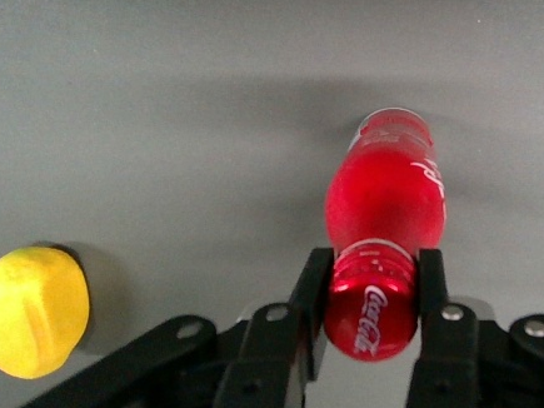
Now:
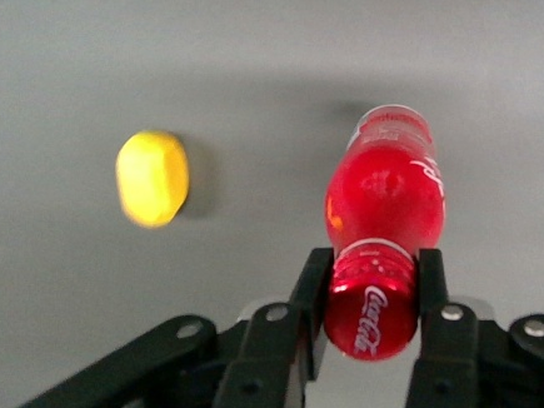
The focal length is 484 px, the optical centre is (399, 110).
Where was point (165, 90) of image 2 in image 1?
[53, 189]
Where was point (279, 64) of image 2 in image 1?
[204, 150]
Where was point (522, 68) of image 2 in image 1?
[527, 144]
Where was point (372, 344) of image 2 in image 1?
moved
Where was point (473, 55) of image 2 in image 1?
[462, 130]
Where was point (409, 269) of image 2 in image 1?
on the gripper
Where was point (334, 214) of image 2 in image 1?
moved
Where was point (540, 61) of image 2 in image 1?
out of view
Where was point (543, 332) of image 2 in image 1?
on the gripper
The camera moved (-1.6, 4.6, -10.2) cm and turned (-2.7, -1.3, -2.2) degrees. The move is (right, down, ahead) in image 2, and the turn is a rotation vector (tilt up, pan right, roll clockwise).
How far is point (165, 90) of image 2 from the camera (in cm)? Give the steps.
In image 1: (53, 189)
Lens distortion: small
With the camera's turn undone = (53, 189) rotated by (2.7, 1.3, 2.2) degrees = (69, 152)
Shift in x = 69 - 165 = -96 px
Pixels from centre = 69 - 399 = -330 px
Depth = (focal length * move right - pixels from centre * move ahead) / shift = (484 * (-1.6) - (-330) * (-10.2)) / (-96) = (-774.4 - 3366) / (-96) = -4140.4 / (-96) = 43.1 cm
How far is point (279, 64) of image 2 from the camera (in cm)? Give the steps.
In image 1: (204, 150)
Lens distortion: small
With the camera's turn undone = (204, 150) rotated by (2.7, 1.3, 2.2) degrees = (216, 120)
Shift in x = 216 - 279 = -63 px
Pixels from centre = 216 - 399 = -183 px
Depth = (focal length * move right - pixels from centre * move ahead) / shift = (484 * (-1.6) - (-183) * (-10.2)) / (-63) = (-774.4 - 1866.6) / (-63) = -2641 / (-63) = 41.9 cm
